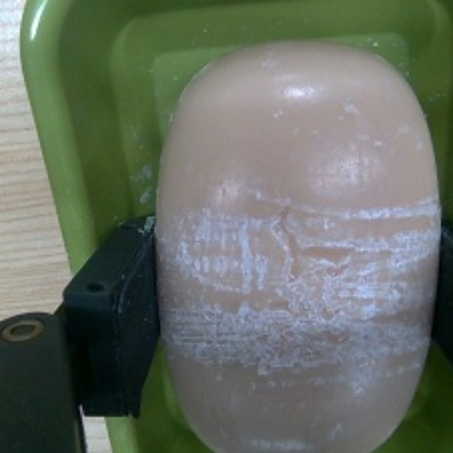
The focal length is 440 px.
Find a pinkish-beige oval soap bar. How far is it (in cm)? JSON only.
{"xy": [297, 233], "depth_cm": 6.9}
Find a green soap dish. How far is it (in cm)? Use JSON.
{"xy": [115, 53], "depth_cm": 9.6}
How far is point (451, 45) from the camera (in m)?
0.100
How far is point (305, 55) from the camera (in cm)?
6.9
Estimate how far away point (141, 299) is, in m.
0.077
